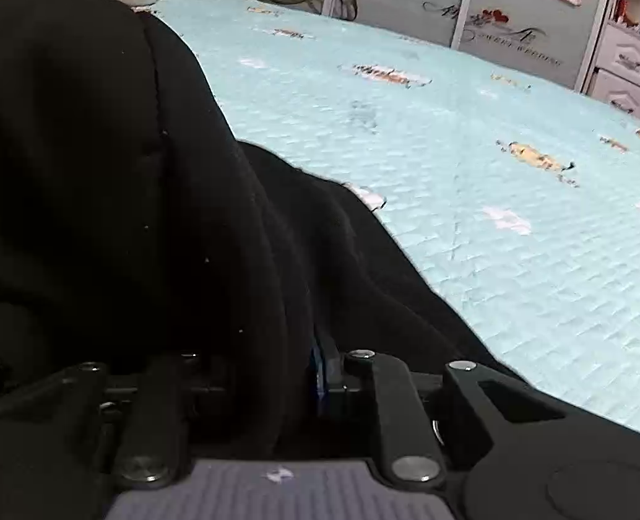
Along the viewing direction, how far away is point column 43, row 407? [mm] The depth is 74 mm.
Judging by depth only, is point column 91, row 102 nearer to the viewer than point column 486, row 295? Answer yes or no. Yes.
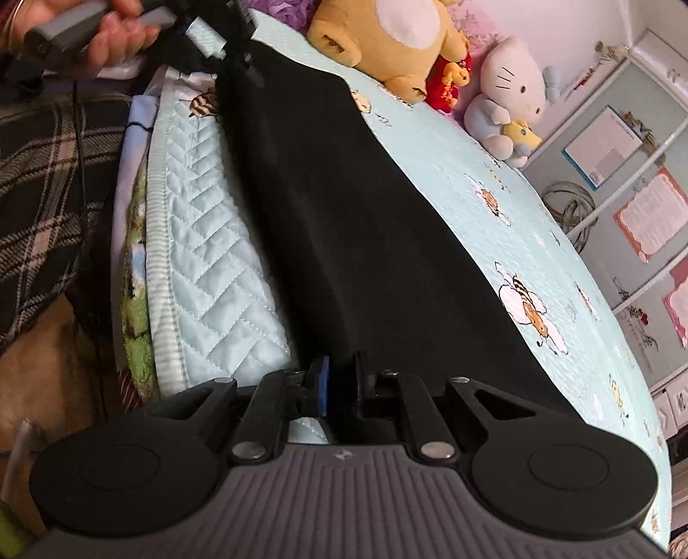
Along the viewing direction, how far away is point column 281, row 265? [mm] The depth is 185 mm.
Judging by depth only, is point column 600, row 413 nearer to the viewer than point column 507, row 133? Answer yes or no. Yes.
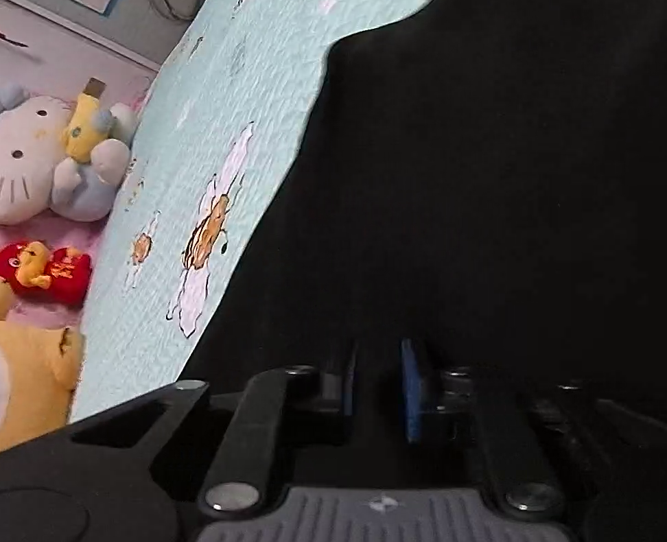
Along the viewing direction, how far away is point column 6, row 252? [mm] The depth is 1317 mm.
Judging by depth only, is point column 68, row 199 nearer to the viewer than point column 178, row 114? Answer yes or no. No.
